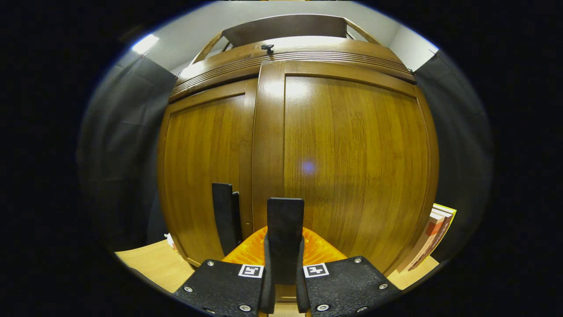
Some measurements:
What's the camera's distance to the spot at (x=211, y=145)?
21.8 centimeters
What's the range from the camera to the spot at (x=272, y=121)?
16.4 centimeters
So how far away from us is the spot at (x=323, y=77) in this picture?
16.3 centimeters
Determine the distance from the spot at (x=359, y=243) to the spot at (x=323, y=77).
28.0 centimeters
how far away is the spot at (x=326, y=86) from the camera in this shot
16.3 centimeters
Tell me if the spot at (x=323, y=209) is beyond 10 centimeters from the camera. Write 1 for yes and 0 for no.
1
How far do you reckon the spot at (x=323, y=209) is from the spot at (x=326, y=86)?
18.8 centimeters
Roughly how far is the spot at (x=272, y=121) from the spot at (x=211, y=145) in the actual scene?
12.5 centimeters
